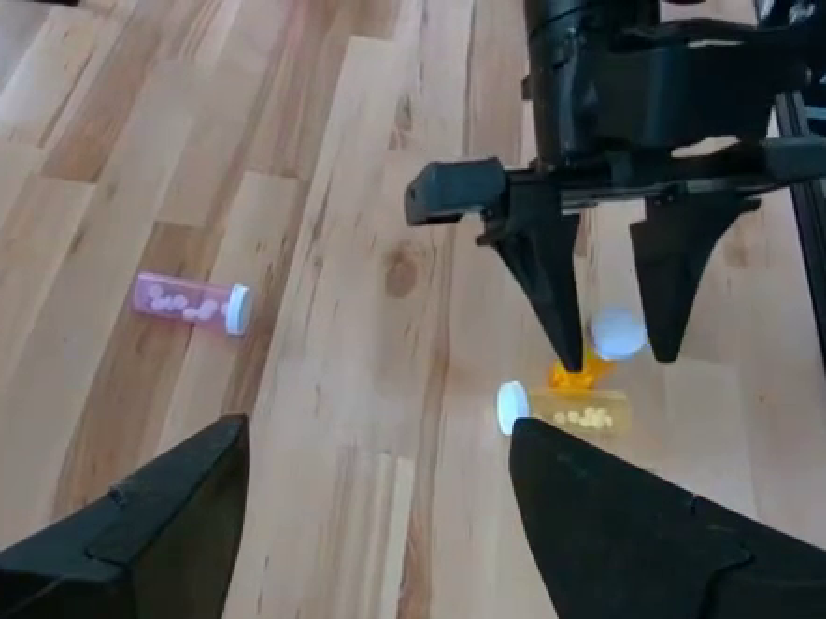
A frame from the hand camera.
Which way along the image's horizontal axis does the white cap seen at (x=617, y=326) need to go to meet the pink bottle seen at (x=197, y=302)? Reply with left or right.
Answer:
left
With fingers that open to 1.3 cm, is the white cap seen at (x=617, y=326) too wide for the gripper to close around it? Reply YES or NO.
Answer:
YES
